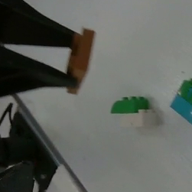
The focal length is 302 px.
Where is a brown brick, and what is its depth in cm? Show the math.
Pixel: (80, 59)
Endpoints: (68, 58), (89, 63)
Size in the image = √((89 − 68)² + (63 − 58)²) = 22 px
True size ≈ 1.5 cm
Distance = focal length × true size ÷ size in the image = 302 × 1.5 ÷ 22 = 20.6 cm
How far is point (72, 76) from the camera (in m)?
0.220
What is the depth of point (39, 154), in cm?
64.2
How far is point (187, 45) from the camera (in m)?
0.386
